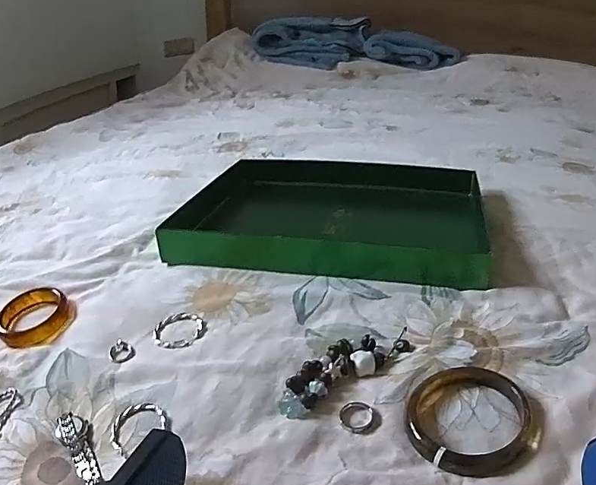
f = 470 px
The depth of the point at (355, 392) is 10.7 in.
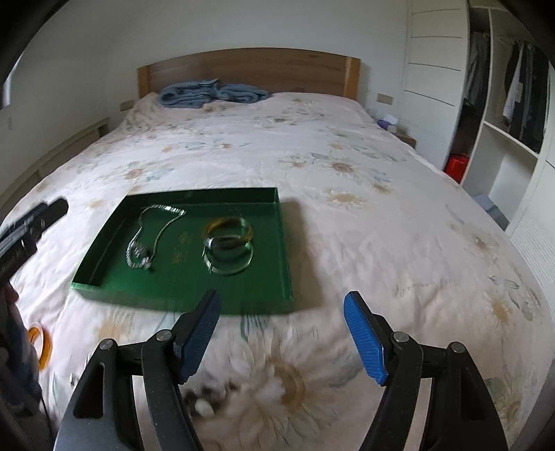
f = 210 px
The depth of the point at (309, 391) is 6.3 in.
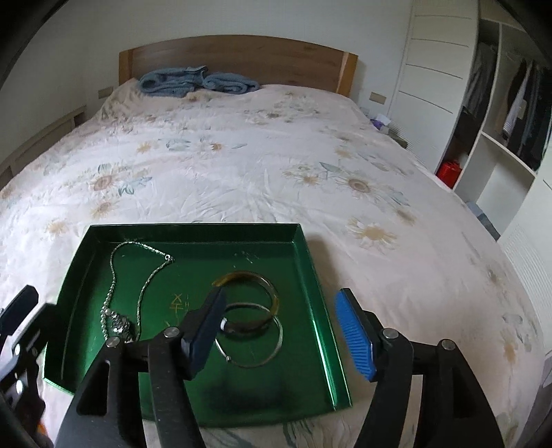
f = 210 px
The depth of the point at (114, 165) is 15.3 in.
